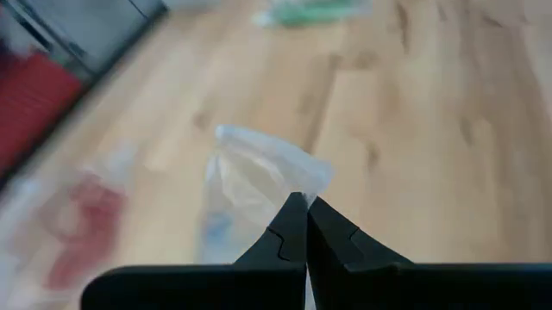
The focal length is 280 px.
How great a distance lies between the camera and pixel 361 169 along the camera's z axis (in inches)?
9.31

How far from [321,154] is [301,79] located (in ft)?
0.390

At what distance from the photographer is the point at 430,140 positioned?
0.771 feet

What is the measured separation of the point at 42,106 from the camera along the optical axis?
106.8cm

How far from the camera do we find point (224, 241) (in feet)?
0.754

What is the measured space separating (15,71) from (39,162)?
3.269ft

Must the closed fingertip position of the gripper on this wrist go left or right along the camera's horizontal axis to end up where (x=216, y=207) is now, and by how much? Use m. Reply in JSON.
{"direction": "left", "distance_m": 0.066}

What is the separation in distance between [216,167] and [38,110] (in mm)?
1168

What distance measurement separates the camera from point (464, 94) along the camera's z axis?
25.3 centimetres

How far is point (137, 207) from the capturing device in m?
0.280

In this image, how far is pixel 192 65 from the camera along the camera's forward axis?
0.436m

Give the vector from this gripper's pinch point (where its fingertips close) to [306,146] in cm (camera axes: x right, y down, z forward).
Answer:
(1.7, -3.0, 15.9)

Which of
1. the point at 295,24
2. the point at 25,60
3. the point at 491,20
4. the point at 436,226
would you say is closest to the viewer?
the point at 436,226

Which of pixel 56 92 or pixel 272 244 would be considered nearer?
pixel 272 244

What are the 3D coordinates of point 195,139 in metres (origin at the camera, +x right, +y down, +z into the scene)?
(-0.096, -0.022, 0.322)

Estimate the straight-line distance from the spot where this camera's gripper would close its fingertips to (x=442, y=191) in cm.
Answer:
14.7

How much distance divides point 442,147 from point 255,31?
33.6cm

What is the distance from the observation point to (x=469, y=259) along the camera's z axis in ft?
0.572

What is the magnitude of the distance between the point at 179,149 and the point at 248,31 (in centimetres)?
24.4

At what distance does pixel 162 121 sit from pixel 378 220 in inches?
11.38

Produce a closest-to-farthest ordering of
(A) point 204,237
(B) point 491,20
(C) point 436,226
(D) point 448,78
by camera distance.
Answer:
(C) point 436,226
(A) point 204,237
(D) point 448,78
(B) point 491,20

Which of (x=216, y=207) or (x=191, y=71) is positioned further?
(x=191, y=71)

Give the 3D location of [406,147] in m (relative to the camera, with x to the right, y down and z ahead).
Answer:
(0.109, -0.009, 0.238)

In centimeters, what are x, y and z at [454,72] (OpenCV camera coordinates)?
(17.4, -8.4, 27.2)

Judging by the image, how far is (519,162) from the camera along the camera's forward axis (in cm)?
20.3

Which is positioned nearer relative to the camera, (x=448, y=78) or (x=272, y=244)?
(x=272, y=244)

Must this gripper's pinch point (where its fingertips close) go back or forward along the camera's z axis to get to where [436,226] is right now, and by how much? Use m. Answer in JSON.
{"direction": "forward", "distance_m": 0.082}
